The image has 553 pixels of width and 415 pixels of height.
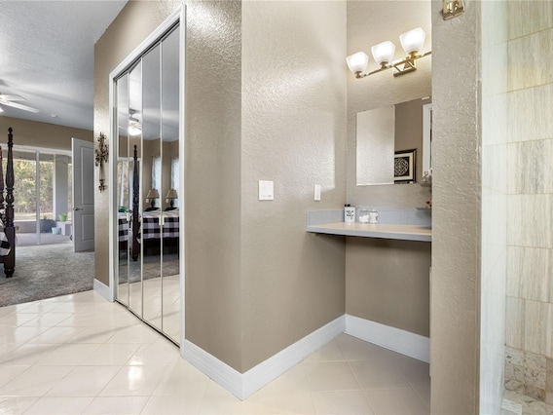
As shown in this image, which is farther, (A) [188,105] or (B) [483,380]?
(A) [188,105]

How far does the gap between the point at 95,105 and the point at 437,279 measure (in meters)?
3.79

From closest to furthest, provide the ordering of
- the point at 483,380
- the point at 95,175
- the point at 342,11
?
the point at 483,380 < the point at 342,11 < the point at 95,175

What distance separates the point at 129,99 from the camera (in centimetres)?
267

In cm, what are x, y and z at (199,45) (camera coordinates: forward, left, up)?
(177, 50, 105)

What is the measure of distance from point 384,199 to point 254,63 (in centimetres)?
131

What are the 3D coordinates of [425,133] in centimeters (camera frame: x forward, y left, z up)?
(186, -104, 51)

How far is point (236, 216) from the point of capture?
1.50 m

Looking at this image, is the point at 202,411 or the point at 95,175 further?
the point at 95,175

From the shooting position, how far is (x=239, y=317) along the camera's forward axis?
1.50m

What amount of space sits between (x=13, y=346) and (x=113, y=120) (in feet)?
7.09

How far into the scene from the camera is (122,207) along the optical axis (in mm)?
2791

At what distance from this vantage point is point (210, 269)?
1.68 m

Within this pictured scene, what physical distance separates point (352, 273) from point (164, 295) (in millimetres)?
1542

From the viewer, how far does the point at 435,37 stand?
1.06 m

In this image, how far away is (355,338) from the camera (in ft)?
7.09

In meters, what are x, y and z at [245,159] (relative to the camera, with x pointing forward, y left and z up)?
(1.49, 0.17, 0.26)

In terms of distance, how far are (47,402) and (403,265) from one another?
7.46ft

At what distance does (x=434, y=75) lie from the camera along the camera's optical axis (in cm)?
106

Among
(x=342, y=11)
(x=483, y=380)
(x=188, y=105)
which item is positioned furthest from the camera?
(x=342, y=11)

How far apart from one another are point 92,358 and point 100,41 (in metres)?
3.39

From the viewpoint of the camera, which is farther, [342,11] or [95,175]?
[95,175]

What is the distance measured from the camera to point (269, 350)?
1643mm
